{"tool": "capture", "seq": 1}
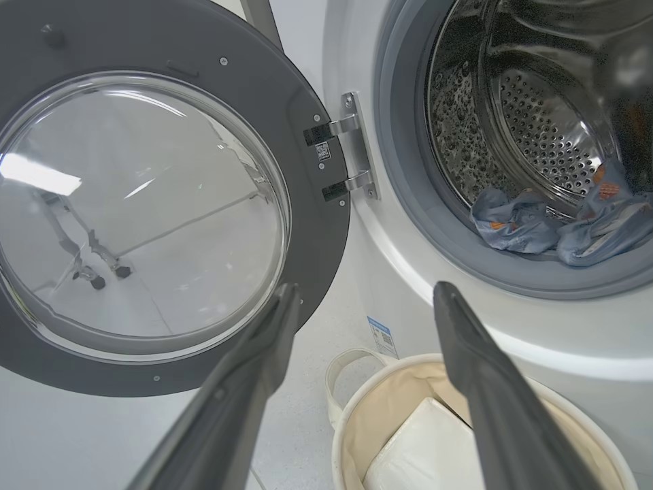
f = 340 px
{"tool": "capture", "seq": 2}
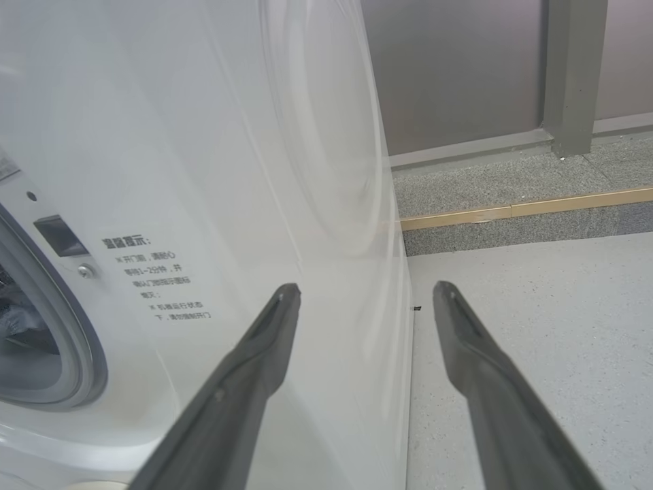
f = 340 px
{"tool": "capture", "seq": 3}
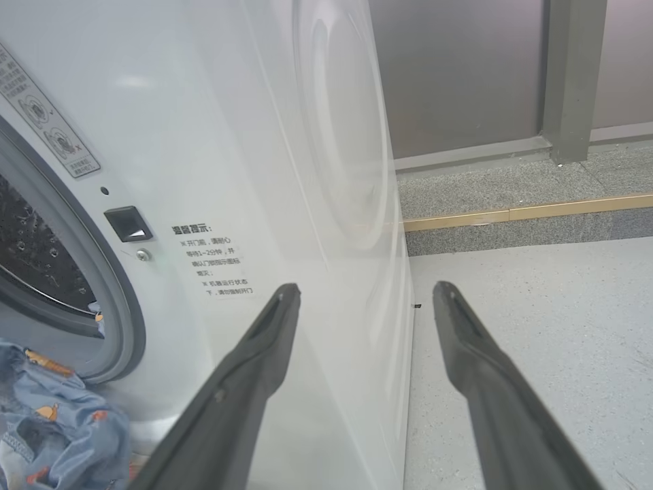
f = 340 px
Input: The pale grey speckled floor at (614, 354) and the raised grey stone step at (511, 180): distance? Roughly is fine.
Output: 53 centimeters
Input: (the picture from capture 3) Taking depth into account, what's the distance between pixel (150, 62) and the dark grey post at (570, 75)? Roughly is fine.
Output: 98 centimeters
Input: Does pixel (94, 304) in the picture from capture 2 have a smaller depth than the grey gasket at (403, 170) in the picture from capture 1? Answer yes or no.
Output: yes
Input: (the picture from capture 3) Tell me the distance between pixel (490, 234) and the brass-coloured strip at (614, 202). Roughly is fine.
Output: 29 centimeters
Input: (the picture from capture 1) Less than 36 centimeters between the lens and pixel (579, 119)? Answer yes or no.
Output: no
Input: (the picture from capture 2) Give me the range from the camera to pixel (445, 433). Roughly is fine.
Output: 49 centimeters
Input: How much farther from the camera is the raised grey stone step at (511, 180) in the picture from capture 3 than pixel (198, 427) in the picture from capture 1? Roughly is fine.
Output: 83 centimeters
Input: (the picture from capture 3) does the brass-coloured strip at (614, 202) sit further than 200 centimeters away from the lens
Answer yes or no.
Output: no
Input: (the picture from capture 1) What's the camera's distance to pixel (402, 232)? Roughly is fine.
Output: 48 centimeters
